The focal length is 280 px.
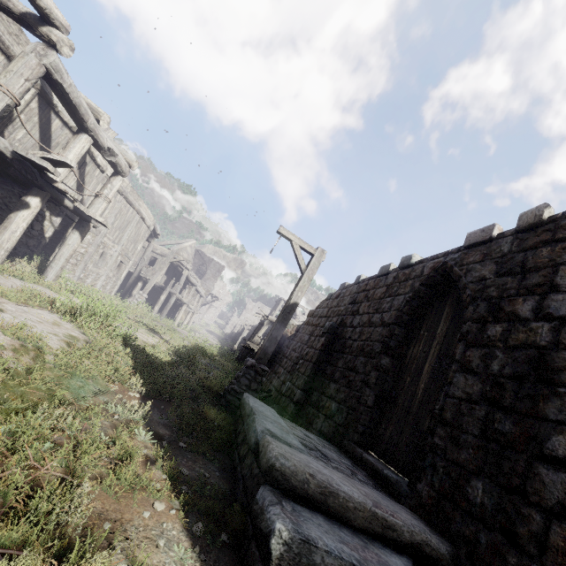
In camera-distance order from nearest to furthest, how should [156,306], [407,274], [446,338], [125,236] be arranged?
[446,338] → [407,274] → [125,236] → [156,306]

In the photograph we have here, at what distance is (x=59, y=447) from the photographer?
2.37m

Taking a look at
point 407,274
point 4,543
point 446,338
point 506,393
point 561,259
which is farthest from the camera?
point 407,274

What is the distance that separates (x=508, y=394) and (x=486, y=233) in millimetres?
3047

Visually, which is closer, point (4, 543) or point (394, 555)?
point (4, 543)

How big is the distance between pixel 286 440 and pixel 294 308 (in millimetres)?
4141

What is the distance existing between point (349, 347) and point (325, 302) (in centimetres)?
407

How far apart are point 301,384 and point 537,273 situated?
21.2 feet

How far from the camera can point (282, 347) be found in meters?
13.8

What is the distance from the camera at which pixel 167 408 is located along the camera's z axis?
15.3 feet

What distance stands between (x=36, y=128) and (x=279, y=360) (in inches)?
475

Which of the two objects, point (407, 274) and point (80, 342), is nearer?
point (80, 342)

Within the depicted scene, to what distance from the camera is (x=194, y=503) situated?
260 cm

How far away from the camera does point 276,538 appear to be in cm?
193

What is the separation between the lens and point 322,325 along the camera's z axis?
10641mm

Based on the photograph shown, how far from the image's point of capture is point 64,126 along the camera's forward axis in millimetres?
9859

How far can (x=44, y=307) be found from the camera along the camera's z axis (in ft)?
18.7

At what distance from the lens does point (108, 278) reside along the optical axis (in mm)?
17406

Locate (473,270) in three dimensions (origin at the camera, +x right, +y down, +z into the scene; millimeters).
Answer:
(3478, -234, 5164)

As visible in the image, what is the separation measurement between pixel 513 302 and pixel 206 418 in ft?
16.7

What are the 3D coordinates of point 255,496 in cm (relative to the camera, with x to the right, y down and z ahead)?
(-27, 210, 278)

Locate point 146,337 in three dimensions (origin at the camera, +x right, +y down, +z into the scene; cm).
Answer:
(-425, 169, 880)

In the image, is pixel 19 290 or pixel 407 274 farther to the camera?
pixel 407 274
